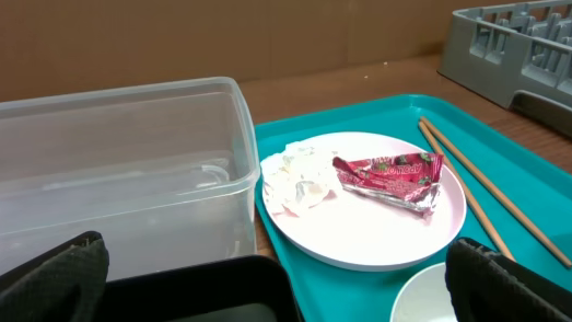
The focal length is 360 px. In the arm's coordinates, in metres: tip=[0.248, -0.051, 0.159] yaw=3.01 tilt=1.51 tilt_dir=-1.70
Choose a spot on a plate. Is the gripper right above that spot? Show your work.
Plate: pixel (359, 233)
Going straight down, the gripper lands: below the picture
Error right in the picture ~ 0.065 m
Error up in the picture ~ 0.156 m
Picture right, in the arm's axes = (cos(yaw), sin(yaw)) = (cos(3.01), sin(3.01)) = (-0.991, 0.131)
Picture up, in the arm's axes = (-sin(yaw), cos(yaw)) = (-0.131, -0.991)
Move = error right * picture right + error up * picture up = 0.065 * (-0.991, 0.131) + 0.156 * (-0.131, -0.991) = (-0.085, -0.146) m
Target = tip + move = (0.248, -0.051) + (-0.085, -0.146) = (0.163, -0.197) m
Distance to move = sqrt((-0.085)**2 + (-0.146)**2) = 0.169 m
Lined up (within 0.02 m)? 0.169 >= 0.02, so no
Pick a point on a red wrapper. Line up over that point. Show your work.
Red wrapper: pixel (398, 180)
Going straight down, the gripper lands: below the picture
Error right in the picture ~ 0.106 m
Error up in the picture ~ 0.194 m
Picture right, in the arm's axes = (cos(yaw), sin(yaw)) = (cos(3.01), sin(3.01)) = (-0.991, 0.131)
Picture up, in the arm's axes = (-sin(yaw), cos(yaw)) = (-0.131, -0.991)
Move = error right * picture right + error up * picture up = 0.106 * (-0.991, 0.131) + 0.194 * (-0.131, -0.991) = (-0.130, -0.178) m
Target = tip + move = (0.248, -0.051) + (-0.130, -0.178) = (0.118, -0.229) m
Distance to move = sqrt((-0.130)**2 + (-0.178)**2) = 0.220 m
Already lined up (within 0.02 m)? 0.220 >= 0.02, so no
